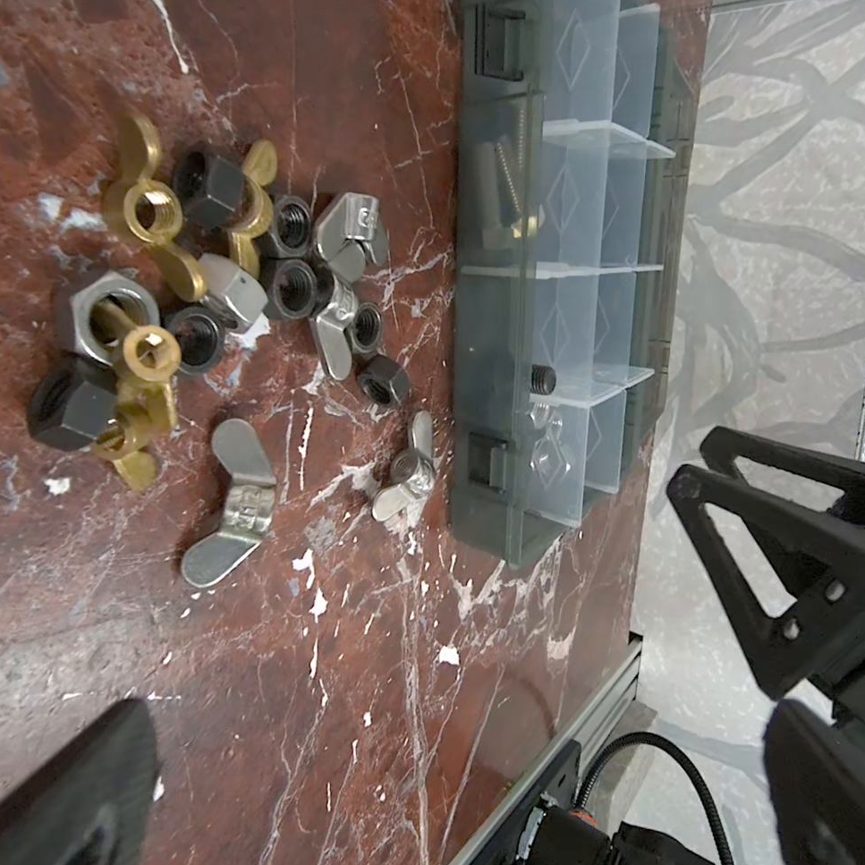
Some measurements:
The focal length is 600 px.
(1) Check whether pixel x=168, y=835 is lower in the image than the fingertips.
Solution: Yes.
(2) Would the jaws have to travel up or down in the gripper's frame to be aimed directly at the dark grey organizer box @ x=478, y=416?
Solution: Move the gripper down.
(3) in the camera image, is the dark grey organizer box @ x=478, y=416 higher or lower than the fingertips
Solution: The dark grey organizer box @ x=478, y=416 is higher in the camera image.
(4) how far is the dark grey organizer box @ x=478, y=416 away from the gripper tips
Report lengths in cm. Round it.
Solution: 23 centimeters in a straight line.
